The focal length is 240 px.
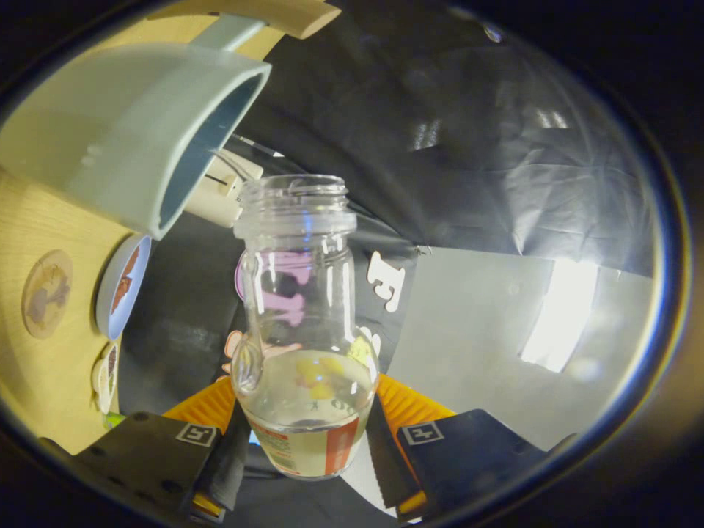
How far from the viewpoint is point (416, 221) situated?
1.34 m

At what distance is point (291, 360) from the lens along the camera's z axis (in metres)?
0.08

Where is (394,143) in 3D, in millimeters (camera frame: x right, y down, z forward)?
(163, -476, 730)

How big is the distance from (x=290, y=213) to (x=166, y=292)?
0.77 m

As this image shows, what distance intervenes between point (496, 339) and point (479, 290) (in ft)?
1.40

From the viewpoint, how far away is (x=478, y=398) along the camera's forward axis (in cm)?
126.3

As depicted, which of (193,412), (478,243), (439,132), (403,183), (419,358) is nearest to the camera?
(193,412)

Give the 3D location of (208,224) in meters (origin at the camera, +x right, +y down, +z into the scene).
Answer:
(-0.498, -0.169, 0.732)

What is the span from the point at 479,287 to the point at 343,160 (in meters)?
1.34

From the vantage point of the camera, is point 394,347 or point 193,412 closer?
point 193,412

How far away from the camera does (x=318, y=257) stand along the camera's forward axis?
0.08 m

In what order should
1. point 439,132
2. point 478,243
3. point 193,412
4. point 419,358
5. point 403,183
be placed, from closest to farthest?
1. point 193,412
2. point 439,132
3. point 403,183
4. point 478,243
5. point 419,358

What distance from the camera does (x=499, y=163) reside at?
2.020 ft

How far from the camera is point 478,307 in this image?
1.53 metres

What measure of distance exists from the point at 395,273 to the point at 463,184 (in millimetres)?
864

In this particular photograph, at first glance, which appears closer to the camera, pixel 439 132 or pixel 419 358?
pixel 439 132

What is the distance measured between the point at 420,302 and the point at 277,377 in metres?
1.78

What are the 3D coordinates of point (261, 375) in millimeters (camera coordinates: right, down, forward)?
(-34, 50, 80)

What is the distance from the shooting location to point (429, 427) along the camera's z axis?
0.07 metres

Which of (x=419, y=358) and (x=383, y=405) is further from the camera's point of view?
(x=419, y=358)

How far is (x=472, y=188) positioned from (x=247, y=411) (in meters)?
1.01

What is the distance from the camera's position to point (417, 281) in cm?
182.5

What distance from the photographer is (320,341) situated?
0.280ft
